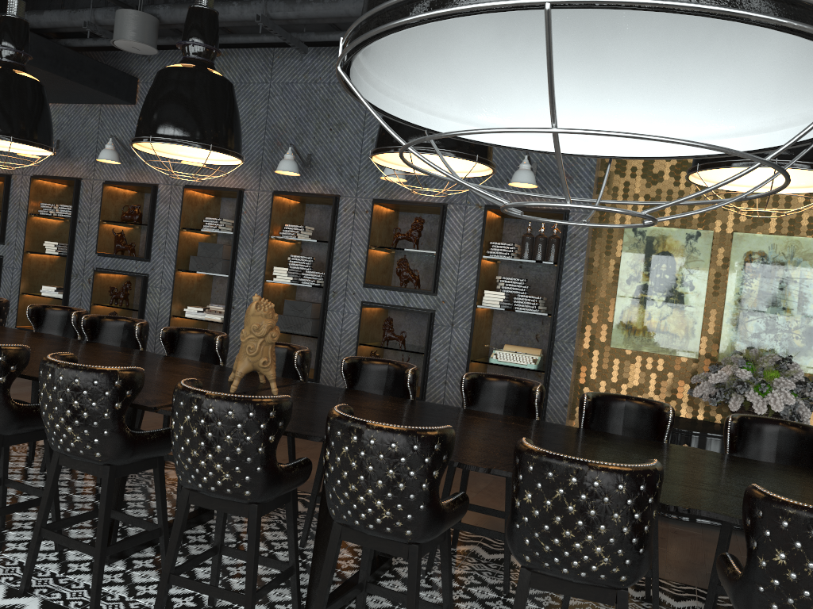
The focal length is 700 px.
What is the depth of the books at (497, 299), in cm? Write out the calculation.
Edge pixels: (482, 299), (509, 300)
Physical size ≈ 24.7 cm
Size in pixels = √((509 - 482)² + (300 - 299)²) = 27 px
Distance = focal length × physical size / size in pixels = 700 × 24.7 / 27 = 640.4 cm
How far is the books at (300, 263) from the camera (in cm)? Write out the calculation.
Edge pixels: (288, 264), (313, 262)
Physical size ≈ 25.5 cm
Size in pixels = √((313 - 288)² + (264 - 262)²) = 25 px
Distance = focal length × physical size / size in pixels = 700 × 25.5 / 25 = 714.0 cm
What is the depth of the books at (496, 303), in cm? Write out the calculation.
Edge pixels: (481, 302), (510, 304)
Physical size ≈ 26.4 cm
Size in pixels = √((510 - 481)² + (304 - 302)²) = 29 px
Distance = focal length × physical size / size in pixels = 700 × 26.4 / 29 = 637.2 cm
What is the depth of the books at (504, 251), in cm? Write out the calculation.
Edge pixels: (486, 253), (518, 251)
Physical size ≈ 29.1 cm
Size in pixels = √((518 - 486)² + (253 - 251)²) = 32 px
Distance = focal length × physical size / size in pixels = 700 × 29.1 / 32 = 636.6 cm
